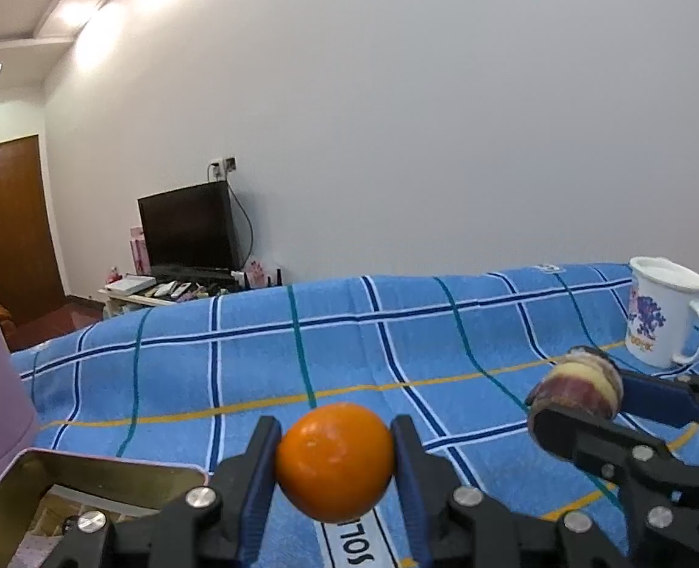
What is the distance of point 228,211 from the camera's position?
64.82 inches

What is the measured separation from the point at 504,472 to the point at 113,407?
322mm

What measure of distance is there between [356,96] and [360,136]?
0.172 metres

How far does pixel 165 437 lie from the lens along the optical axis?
0.245 meters

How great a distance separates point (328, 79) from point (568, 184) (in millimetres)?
1007

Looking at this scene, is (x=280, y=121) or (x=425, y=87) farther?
(x=280, y=121)

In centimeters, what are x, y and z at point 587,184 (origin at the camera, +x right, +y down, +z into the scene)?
(80.9, -36.6, 105.4)

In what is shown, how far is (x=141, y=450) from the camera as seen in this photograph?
0.228 metres

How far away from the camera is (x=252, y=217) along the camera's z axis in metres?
1.757

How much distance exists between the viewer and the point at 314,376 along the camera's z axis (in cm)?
30.6

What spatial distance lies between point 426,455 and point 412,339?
253 mm

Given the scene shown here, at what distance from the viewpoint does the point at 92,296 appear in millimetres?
2990

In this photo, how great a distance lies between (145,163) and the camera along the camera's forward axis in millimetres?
2066

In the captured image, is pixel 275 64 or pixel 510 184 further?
pixel 275 64

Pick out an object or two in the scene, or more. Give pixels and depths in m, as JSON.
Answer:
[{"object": "blue checked cloth", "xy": [236, 367], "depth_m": 0.304}]

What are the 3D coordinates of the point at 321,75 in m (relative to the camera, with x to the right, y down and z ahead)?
(-0.108, -0.883, 1.393)

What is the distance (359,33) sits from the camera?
126.6cm
